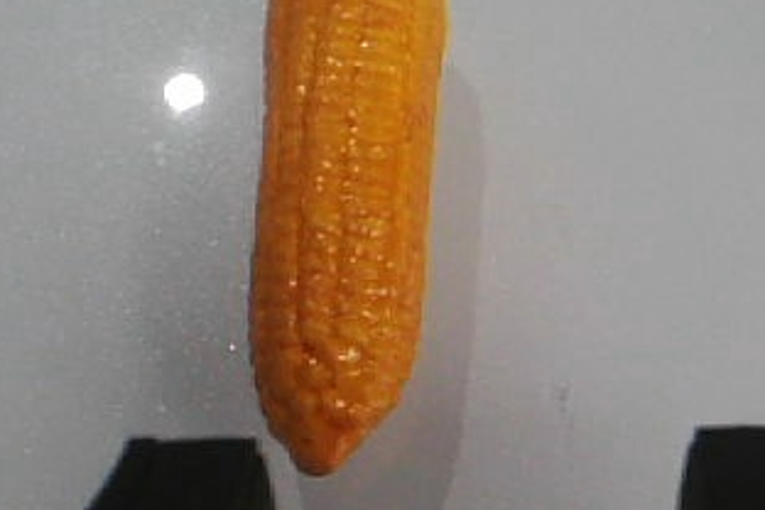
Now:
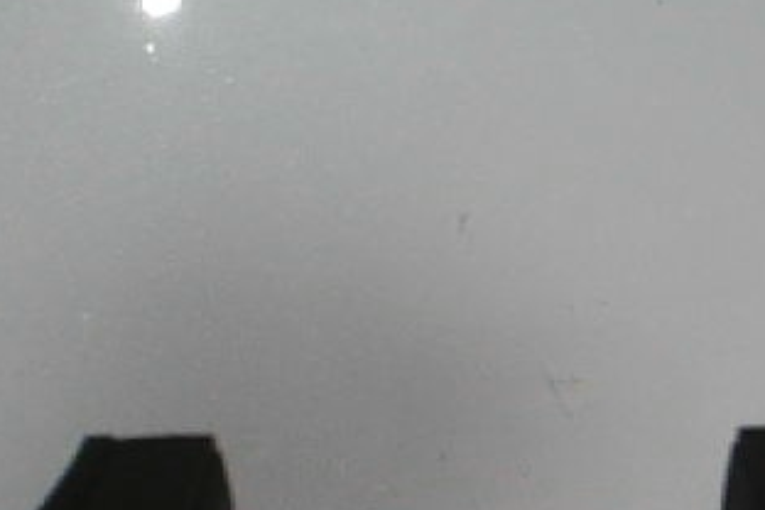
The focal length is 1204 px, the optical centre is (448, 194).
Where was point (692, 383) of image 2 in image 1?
out of view
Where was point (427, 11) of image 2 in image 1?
[520, 113]
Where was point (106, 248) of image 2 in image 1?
[77, 414]
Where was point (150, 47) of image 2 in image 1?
[158, 145]
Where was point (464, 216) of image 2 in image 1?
[565, 392]
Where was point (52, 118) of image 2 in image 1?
[22, 233]
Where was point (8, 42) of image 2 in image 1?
out of view
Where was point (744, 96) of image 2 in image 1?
out of view
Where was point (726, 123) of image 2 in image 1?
out of view
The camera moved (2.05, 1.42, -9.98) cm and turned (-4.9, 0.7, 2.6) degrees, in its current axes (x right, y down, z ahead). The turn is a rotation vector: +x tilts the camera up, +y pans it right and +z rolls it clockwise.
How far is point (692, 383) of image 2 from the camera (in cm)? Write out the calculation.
Same point in image 1: out of view, so can't triangulate
Estimated depth: about 37.1 cm
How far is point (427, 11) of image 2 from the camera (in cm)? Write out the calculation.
Same point in image 1: (520, 113)
Lens distortion: small
Corrected for the turn = (520, 113) rotated by (4.9, -0.7, -2.6) degrees = (500, 6)
Disparity in x = 500 - 427 = 73 px
Pixels from centre = 500 - 448 = 52 px
Depth = (focal length * move right - pixels from centre * move ahead) / disparity = (1204 * 2.05 - 52 * (-9.98)) / 73 = (2468.2 - (-518.96)) / 73 = 2987.16 / 73 = 40.9 cm
